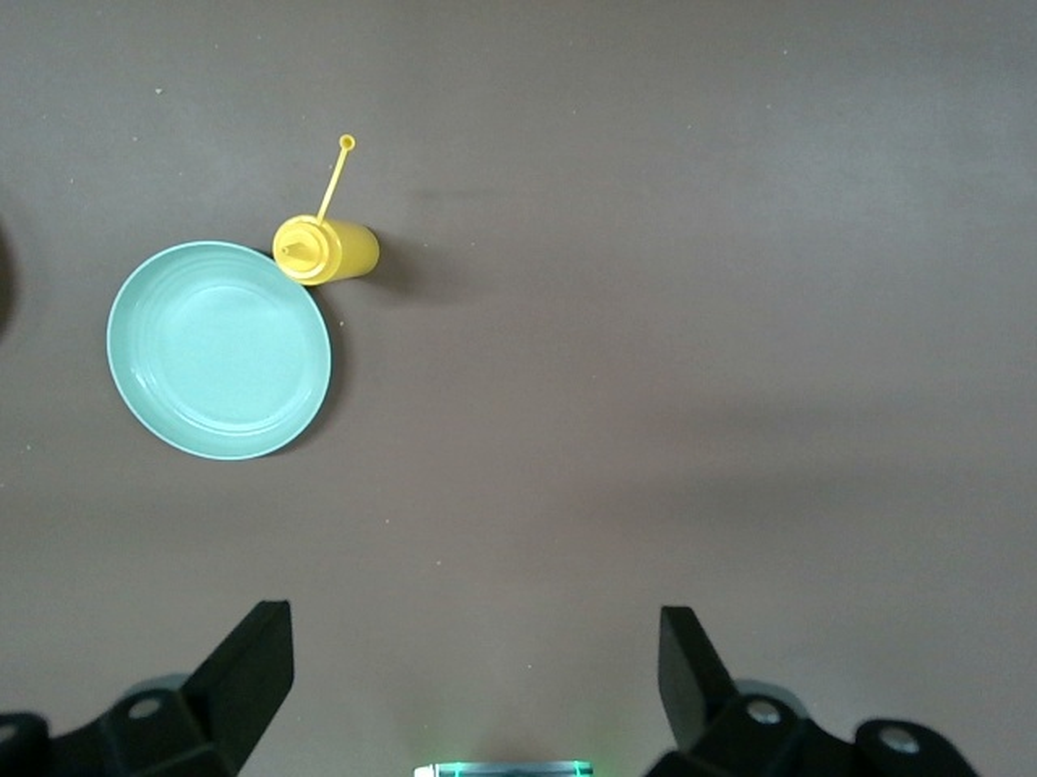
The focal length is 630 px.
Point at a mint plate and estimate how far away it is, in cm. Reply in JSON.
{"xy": [221, 348], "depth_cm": 57.7}
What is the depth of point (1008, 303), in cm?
59.4
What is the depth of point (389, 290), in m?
0.575
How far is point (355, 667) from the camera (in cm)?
65.6
